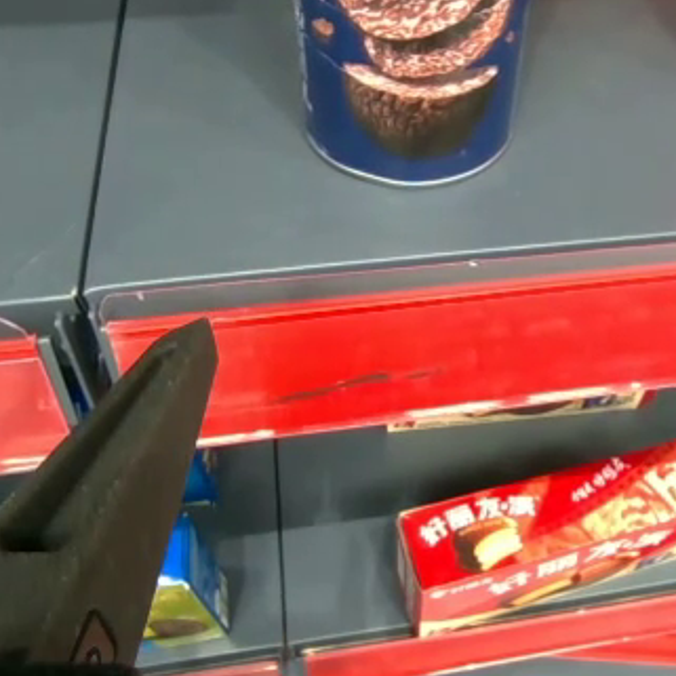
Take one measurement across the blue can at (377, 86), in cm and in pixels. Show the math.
Physical span ≈ 6.2 cm
Opposite edges: (304, 86), (514, 86)
Span in the image = 514 − 304 = 210 px
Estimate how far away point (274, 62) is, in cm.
24.2
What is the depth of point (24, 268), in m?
0.184
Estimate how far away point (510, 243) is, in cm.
20.3
